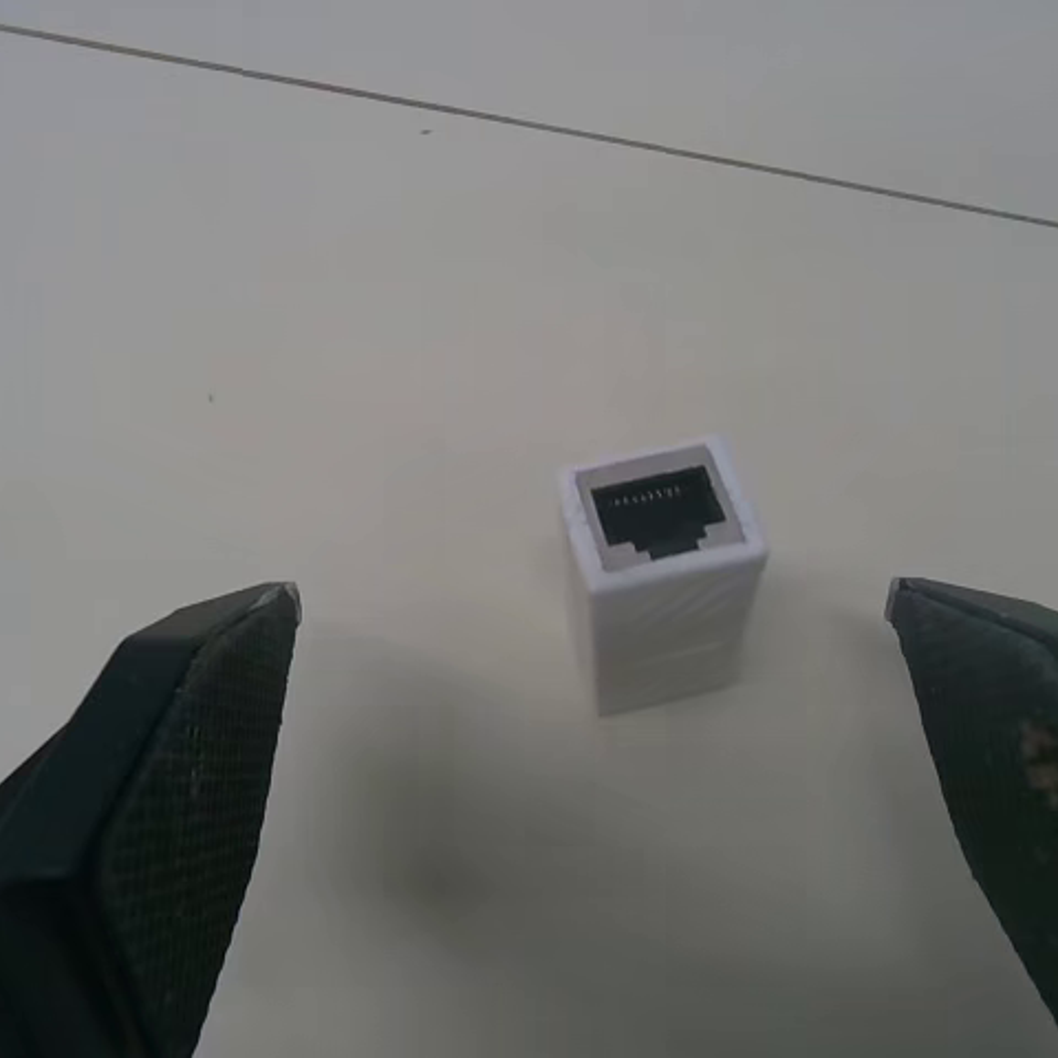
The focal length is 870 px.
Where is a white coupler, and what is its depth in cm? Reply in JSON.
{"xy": [662, 565], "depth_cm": 9.8}
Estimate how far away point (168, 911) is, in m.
0.064
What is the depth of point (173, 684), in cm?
6.8
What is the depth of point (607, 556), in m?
0.099
